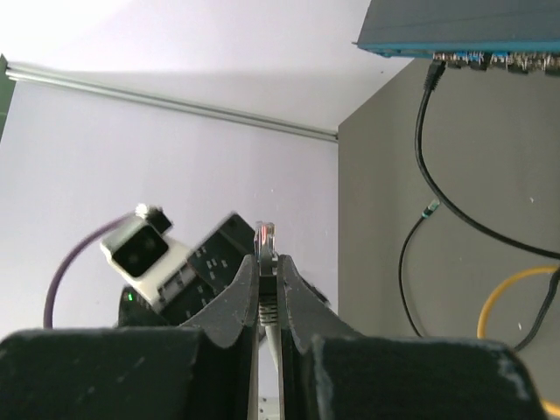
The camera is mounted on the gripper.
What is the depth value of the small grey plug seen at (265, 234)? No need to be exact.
Its depth is about 0.14 m.
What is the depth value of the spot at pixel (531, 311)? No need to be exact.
Its depth is about 0.48 m.
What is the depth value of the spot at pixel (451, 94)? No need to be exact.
Its depth is about 0.68 m.
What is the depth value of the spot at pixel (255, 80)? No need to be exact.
Its depth is about 0.92 m.
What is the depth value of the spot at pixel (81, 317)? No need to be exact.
Its depth is about 0.85 m.
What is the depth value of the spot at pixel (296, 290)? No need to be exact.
Its depth is about 0.10 m.
